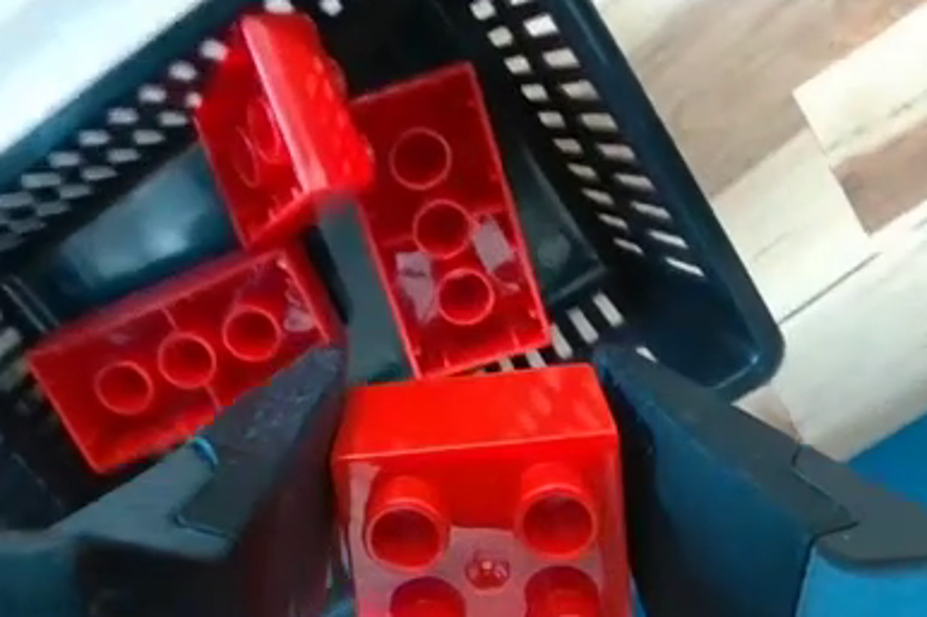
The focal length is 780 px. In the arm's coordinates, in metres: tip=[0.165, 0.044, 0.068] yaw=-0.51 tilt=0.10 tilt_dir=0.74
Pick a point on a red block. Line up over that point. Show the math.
Red block: pixel (483, 529)
Going straight down, the gripper lands at: (483, 385)
Gap right in the picture ~ -0.003 m
Gap up in the picture ~ -0.005 m
Picture right, in the arm's axes = (cos(yaw), sin(yaw)) = (cos(-0.51), sin(-0.51)) = (0.873, -0.488)
Picture up, in the arm's axes = (-sin(yaw), cos(yaw)) = (0.488, 0.873)
Move = gap right * picture right + gap up * picture up = -0.003 * (0.873, -0.488) + (-0.005) * (0.488, 0.873) = (-0.005, -0.003) m
Goal = tip + move = (0.165, 0.044) + (-0.005, -0.003) = (0.160, 0.041) m
Length of the move = sqrt((-0.005)**2 + (-0.003)**2) = 0.006 m
Lined up already (within 0.02 m)? 0.006 < 0.02, so yes
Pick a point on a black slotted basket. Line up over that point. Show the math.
Black slotted basket: pixel (601, 51)
Going straight down, the gripper lands at: (483, 385)
Gap right in the picture ~ 0.022 m
Gap up in the picture ~ 0.045 m
Picture right, in the arm's axes = (cos(yaw), sin(yaw)) = (cos(-0.51), sin(-0.51)) = (0.873, -0.488)
Picture up, in the arm's axes = (-sin(yaw), cos(yaw)) = (0.488, 0.873)
Move = gap right * picture right + gap up * picture up = 0.022 * (0.873, -0.488) + 0.045 * (0.488, 0.873) = (0.041, 0.029) m
Goal = tip + move = (0.165, 0.044) + (0.041, 0.029) = (0.206, 0.073) m
Length of the move = sqrt(0.041**2 + 0.029**2) = 0.050 m
Lined up already (within 0.02 m)? 0.050 >= 0.02, so no
